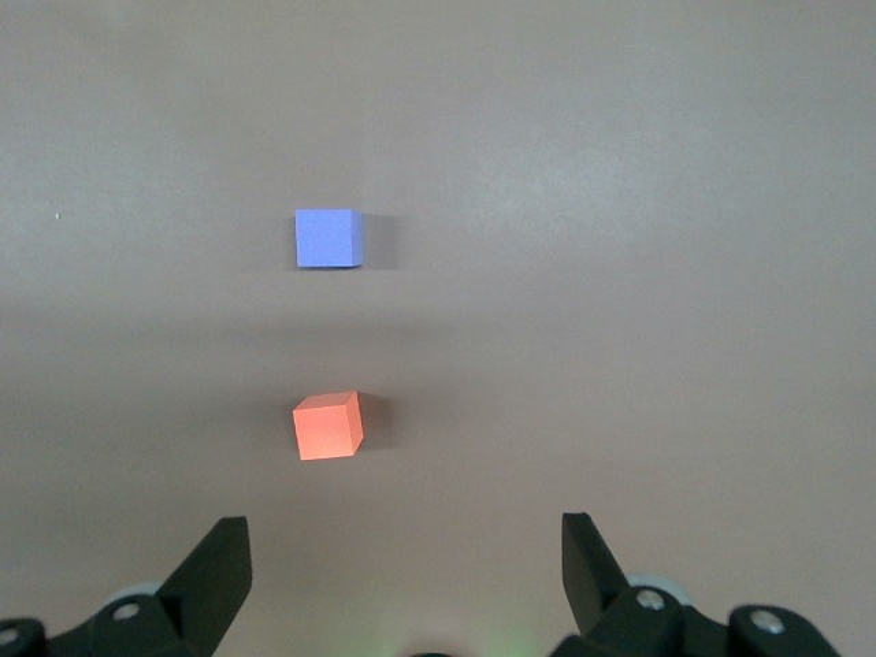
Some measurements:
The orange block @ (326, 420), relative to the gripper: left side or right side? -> left
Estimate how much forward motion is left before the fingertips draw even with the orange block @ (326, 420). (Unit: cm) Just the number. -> 42.2
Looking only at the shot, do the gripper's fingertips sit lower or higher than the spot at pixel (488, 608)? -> higher
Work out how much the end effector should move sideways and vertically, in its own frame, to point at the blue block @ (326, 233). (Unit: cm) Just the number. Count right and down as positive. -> [-10.6, -11.5]
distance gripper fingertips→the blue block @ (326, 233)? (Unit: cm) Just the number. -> 43.8
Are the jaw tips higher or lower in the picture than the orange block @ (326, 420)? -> lower
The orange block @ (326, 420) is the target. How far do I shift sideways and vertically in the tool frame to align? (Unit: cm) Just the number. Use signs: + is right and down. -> [-11.4, 9.0]
